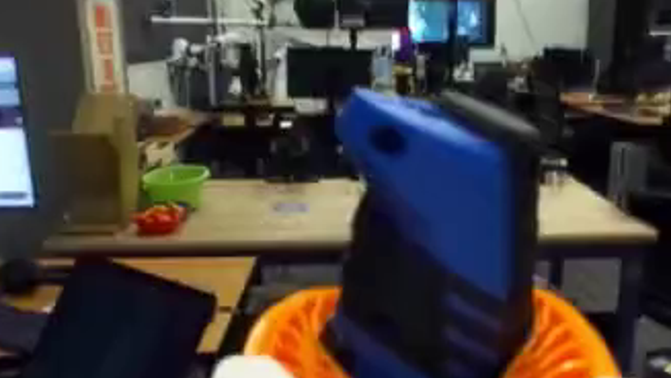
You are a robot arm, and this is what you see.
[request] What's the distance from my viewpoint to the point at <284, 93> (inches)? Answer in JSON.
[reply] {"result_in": 177.5}
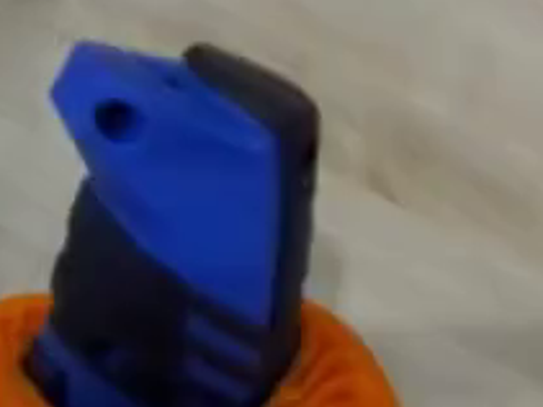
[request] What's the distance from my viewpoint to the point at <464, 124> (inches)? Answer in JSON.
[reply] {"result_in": 19.1}
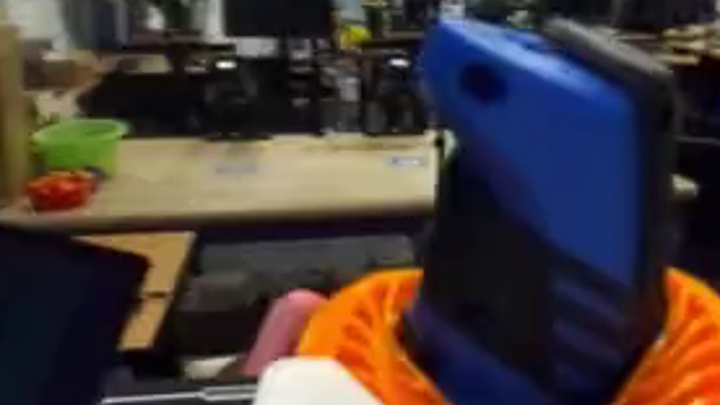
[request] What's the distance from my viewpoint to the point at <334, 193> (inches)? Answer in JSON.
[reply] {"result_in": 92.1}
